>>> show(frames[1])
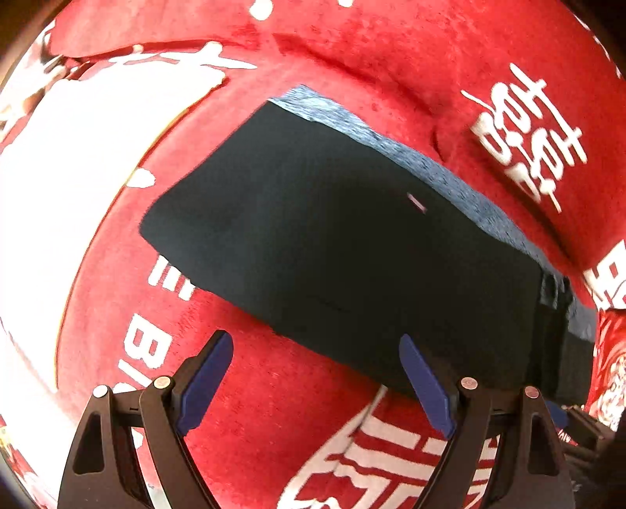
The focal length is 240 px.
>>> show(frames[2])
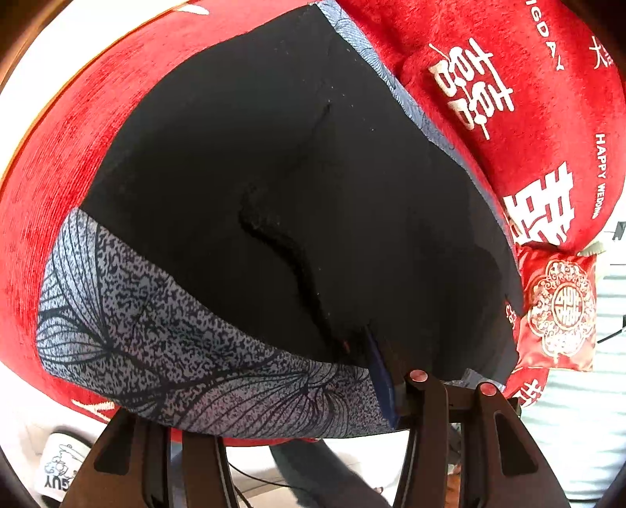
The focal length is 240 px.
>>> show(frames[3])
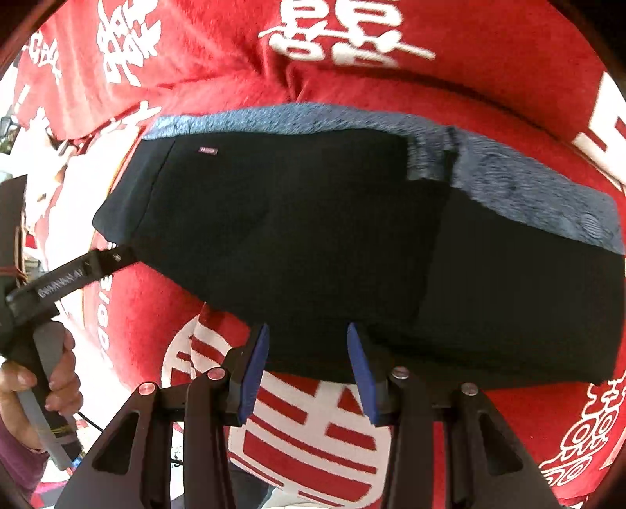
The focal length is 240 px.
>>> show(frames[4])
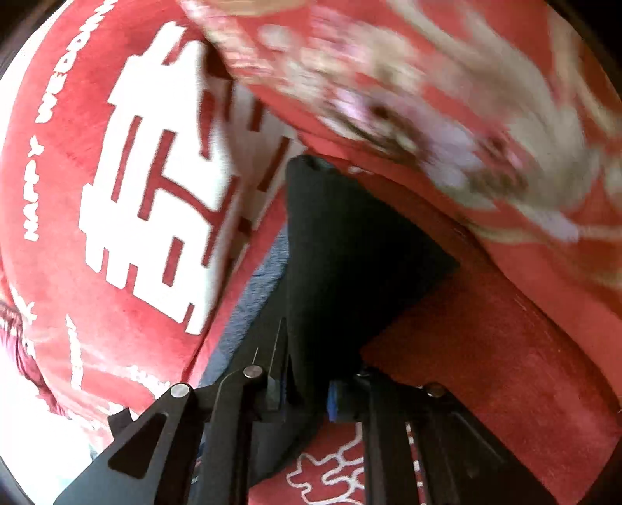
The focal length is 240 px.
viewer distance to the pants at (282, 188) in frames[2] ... 10.6 cm.
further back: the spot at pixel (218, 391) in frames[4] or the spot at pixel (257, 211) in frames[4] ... The spot at pixel (257, 211) in frames[4].
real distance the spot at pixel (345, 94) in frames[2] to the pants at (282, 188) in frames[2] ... 10.0 cm.
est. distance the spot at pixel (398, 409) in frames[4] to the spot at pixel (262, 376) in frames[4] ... 4.5 cm.
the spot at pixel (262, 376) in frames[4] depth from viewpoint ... 7.5 cm.
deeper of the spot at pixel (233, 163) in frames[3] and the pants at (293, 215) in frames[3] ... The spot at pixel (233, 163) in frames[3].
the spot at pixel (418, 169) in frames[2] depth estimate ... 18.0 cm.
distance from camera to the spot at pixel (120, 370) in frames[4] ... 40.1 cm.
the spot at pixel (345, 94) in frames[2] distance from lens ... 13.9 cm.
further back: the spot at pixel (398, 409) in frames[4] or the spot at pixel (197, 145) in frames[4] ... The spot at pixel (197, 145) in frames[4].
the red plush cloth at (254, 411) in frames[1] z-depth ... 14.8 cm.
